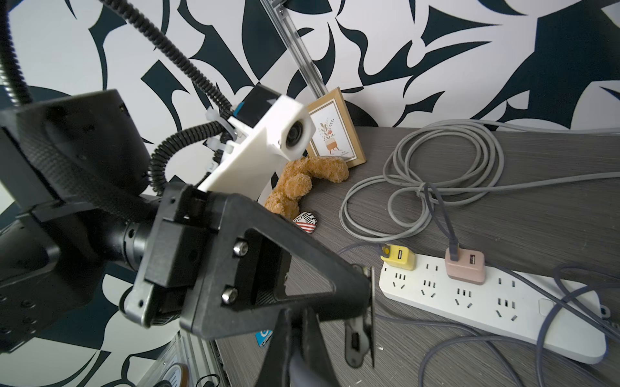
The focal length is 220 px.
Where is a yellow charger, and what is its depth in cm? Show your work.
Pixel: (397, 255)
Opposite edges: (381, 253), (415, 260)
Size in the image = √((415 − 381)² + (260 − 253)²) = 35 px
True size ≈ 5.5 cm
Distance = focal length × true size / size in the image = 220 × 5.5 / 35 = 34.6 cm
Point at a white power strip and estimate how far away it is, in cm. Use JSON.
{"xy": [500, 307], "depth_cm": 26.9}
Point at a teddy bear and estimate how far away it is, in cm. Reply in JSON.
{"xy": [324, 167], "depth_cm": 58.0}
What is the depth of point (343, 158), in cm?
60.4
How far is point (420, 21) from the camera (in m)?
0.399
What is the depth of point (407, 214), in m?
0.435
